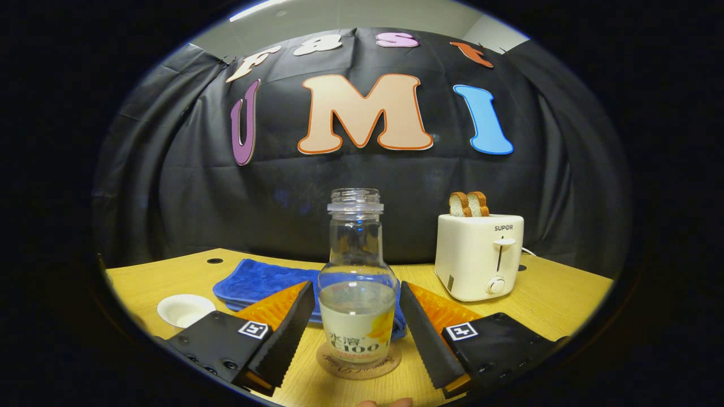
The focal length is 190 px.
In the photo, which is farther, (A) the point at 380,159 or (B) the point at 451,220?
(A) the point at 380,159

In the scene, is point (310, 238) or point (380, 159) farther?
point (310, 238)

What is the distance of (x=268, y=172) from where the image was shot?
0.475 meters

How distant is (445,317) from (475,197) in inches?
12.39

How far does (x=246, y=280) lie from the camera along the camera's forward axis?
0.273 m

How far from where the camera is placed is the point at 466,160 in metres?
0.417

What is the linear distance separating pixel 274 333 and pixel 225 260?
0.549m

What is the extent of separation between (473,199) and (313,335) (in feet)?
1.305

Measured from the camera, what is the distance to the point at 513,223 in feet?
0.685

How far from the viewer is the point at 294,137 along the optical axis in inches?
17.79

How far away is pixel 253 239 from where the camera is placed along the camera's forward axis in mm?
523

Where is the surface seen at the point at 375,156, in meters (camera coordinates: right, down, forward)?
(0.032, -0.148, 0.440)

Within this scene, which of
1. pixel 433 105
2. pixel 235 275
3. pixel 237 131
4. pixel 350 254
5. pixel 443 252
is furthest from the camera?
pixel 237 131

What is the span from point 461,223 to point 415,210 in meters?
0.188

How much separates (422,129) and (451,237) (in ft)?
1.067

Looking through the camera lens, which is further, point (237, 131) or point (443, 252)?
point (237, 131)

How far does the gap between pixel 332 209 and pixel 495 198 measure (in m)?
0.492

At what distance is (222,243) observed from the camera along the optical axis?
1.705 feet

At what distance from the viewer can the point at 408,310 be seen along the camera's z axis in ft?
0.375

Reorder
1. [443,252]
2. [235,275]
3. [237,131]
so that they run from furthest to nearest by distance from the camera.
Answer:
[237,131]
[443,252]
[235,275]

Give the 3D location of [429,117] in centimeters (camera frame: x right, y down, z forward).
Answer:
(18.4, -28.5, 41.9)

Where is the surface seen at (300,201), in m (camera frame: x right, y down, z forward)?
(-0.175, -0.020, 0.478)

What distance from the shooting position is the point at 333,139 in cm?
43.6
